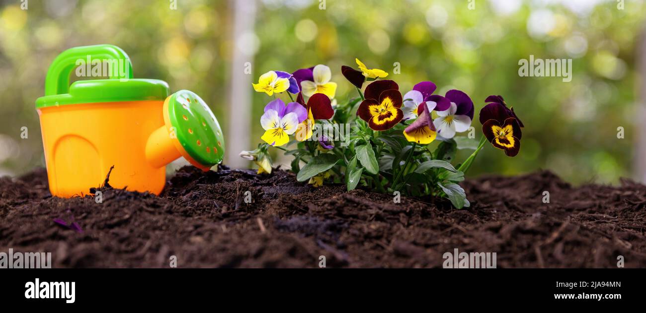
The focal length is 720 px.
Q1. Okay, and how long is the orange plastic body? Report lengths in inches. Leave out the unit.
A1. 4.5

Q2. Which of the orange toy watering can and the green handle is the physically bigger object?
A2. orange toy watering can

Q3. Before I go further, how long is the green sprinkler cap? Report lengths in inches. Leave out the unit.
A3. 2.9

